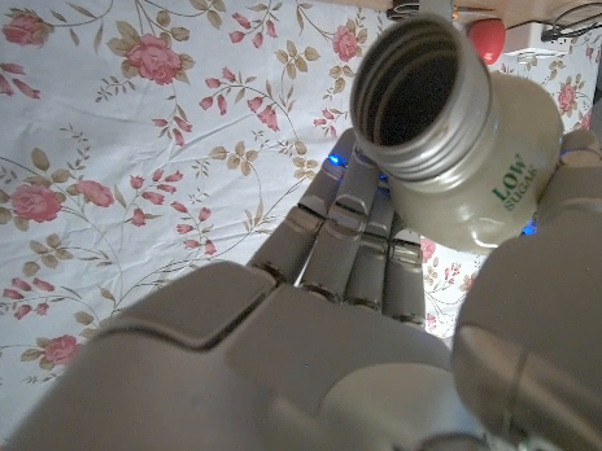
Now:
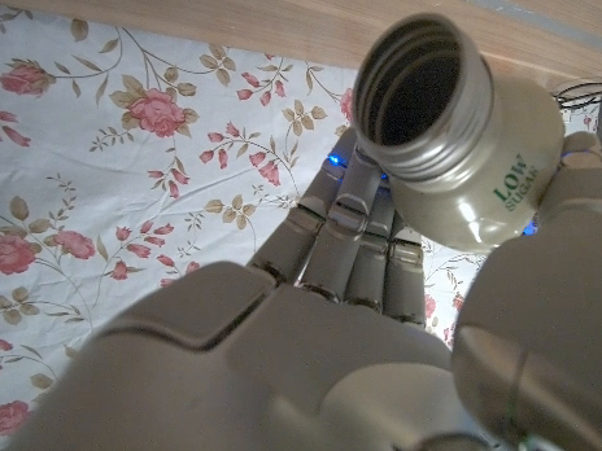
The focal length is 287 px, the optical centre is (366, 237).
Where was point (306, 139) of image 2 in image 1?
[301, 82]
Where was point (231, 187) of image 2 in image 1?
[233, 133]
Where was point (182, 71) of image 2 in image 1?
[173, 15]
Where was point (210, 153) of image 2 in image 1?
[210, 99]
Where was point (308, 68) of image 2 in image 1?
[297, 5]
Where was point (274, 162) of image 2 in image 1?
[271, 107]
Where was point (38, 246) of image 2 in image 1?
[62, 195]
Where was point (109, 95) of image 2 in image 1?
[106, 43]
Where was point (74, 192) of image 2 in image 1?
[87, 142]
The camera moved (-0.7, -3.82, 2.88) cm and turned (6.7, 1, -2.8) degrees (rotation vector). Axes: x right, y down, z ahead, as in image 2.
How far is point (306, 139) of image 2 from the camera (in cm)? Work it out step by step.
Same point in image 1: (301, 82)
Lens distortion: small, but non-square pixels can throw off triangulation
Estimated depth ≈ 47.1 cm
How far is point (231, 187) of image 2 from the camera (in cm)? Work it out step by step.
Same point in image 1: (233, 133)
Lens distortion: small, but non-square pixels can throw off triangulation
Estimated depth ≈ 43.9 cm
